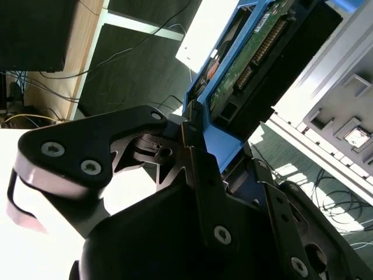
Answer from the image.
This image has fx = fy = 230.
<question>Could you tell me how far apart the spot at <56, 81> and the spot at <54, 163> really are? Tell me briefly.</question>
<answer>136.7 cm or so.</answer>
<question>Which is nearest the camera out of the exposed green circuit board at <247, 49> and the spot at <56, 81>? Tell me briefly.</question>
<answer>That would be the exposed green circuit board at <247, 49>.</answer>
<question>what is distance between the exposed green circuit board at <247, 49> and the spot at <103, 94>
Tell me briefly.</question>
<answer>I'd say 222.7 cm.</answer>
<question>Depth reading at the spot at <99, 181>? Tell me briefly.</question>
<answer>It's 7.0 cm away.</answer>
<question>Estimate depth: the spot at <54, 163>. Tell me briefly.</question>
<answer>The depth is 6.7 cm.</answer>
<question>Determine whether the spot at <324, 105> or the spot at <107, 87> is closer to the camera. Tell me briefly.</question>
<answer>The spot at <324, 105> is closer.</answer>
<question>Tell me which of the spot at <166, 13> and the spot at <103, 94> is more distant from the lens. Tell me briefly.</question>
<answer>I'd go with the spot at <103, 94>.</answer>
